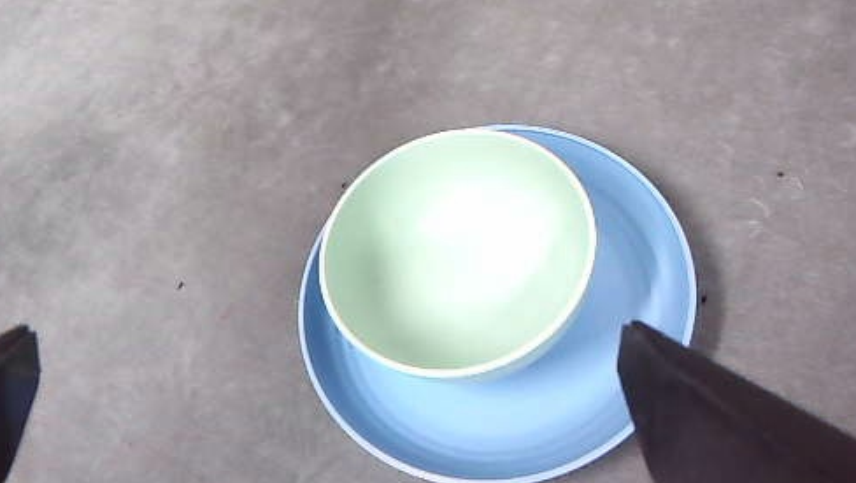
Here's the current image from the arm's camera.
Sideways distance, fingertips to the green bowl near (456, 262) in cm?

7.1 right

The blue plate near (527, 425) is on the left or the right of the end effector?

right

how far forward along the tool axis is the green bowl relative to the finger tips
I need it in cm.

28.3

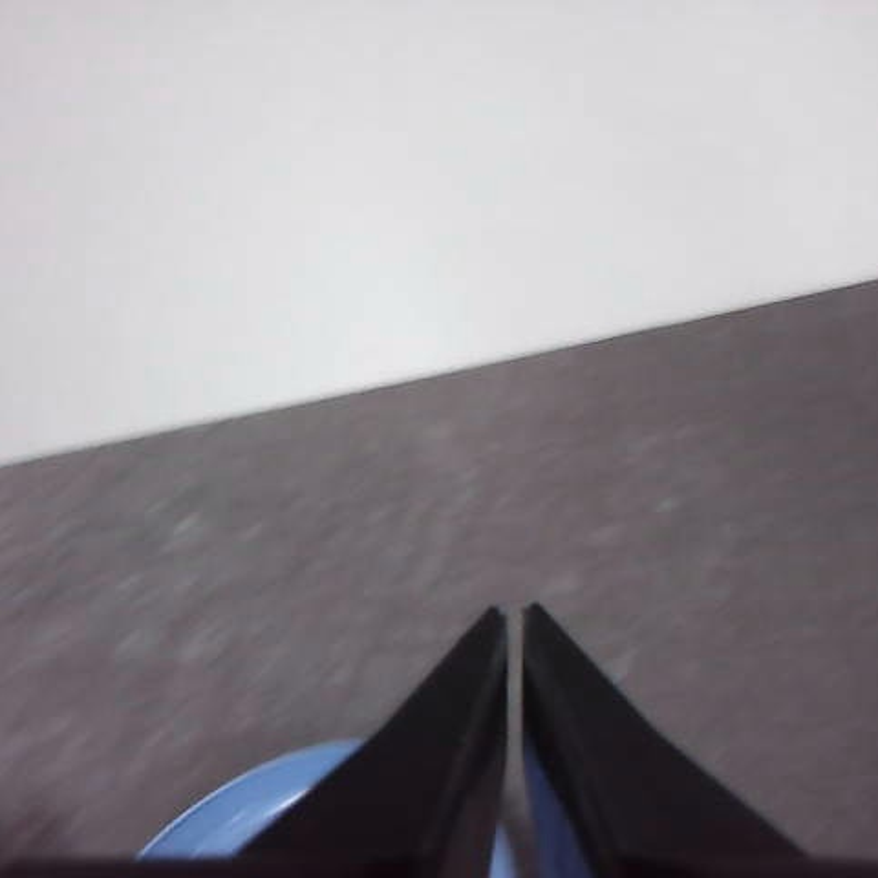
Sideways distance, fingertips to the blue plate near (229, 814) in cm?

13.5 left

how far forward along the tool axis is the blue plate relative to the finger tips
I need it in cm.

20.0

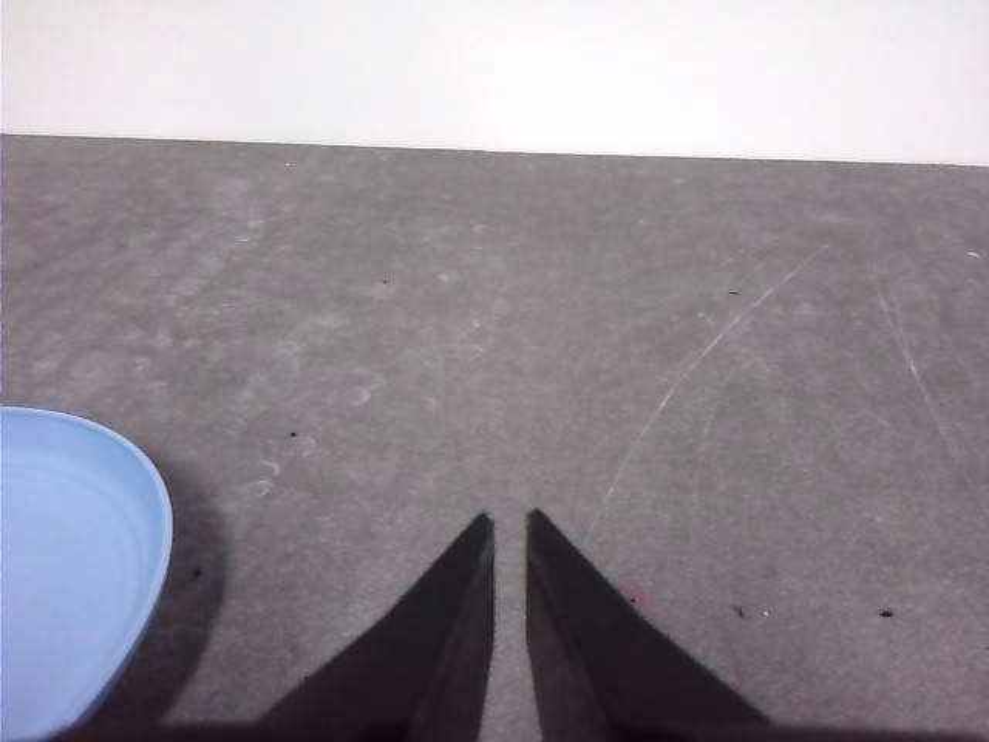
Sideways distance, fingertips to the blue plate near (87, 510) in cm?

16.3 left

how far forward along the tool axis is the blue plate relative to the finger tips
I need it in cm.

12.9

